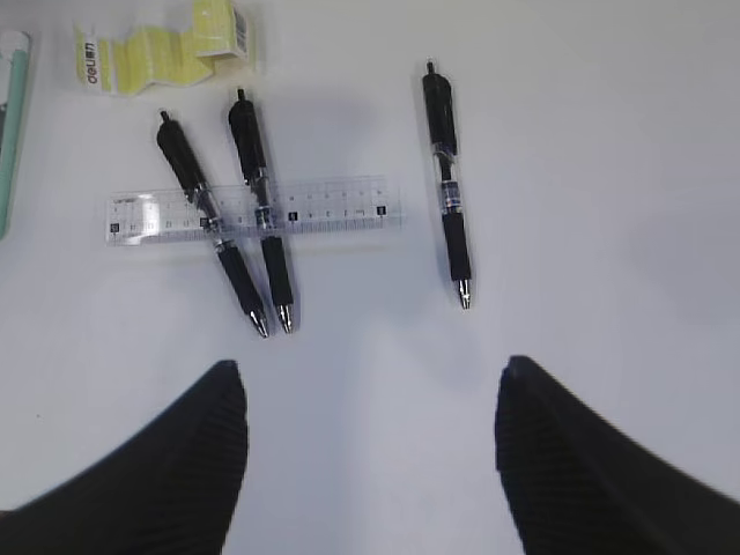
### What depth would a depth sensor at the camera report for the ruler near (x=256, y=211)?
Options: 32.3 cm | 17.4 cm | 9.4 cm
32.3 cm

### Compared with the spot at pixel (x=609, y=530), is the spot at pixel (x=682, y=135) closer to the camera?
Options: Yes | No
No

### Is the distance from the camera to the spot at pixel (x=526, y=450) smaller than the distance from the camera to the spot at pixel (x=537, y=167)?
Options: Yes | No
Yes

